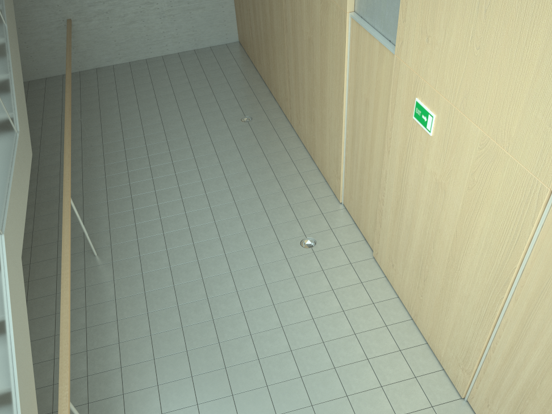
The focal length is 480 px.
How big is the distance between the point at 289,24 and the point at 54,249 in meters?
4.12

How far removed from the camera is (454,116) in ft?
11.6

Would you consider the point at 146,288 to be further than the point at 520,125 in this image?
Yes

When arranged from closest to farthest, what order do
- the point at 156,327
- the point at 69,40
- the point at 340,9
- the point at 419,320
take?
the point at 419,320, the point at 156,327, the point at 340,9, the point at 69,40

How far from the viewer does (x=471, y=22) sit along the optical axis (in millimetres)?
3247

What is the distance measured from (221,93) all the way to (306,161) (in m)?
2.72

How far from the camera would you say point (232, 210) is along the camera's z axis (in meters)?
6.34

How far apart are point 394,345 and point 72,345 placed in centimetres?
319

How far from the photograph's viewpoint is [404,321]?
463 cm

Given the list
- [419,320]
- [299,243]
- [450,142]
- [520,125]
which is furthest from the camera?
[299,243]

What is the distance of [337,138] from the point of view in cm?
599

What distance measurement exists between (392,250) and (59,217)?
4.31m

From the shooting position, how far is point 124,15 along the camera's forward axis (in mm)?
10221

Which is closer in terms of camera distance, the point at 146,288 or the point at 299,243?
the point at 146,288

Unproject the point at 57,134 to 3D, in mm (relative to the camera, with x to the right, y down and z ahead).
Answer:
(-3532, -1112, 8417)

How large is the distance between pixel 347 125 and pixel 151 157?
128 inches

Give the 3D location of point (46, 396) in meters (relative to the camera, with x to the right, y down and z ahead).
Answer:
(-2.14, 1.70, 4.18)

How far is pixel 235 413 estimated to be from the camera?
3.89m

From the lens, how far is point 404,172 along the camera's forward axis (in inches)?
172

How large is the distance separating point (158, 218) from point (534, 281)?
15.1ft

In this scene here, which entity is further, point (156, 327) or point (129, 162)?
point (129, 162)

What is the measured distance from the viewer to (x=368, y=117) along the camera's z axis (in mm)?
5067

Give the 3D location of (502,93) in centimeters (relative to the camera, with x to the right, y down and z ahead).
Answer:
(127, -60, 302)
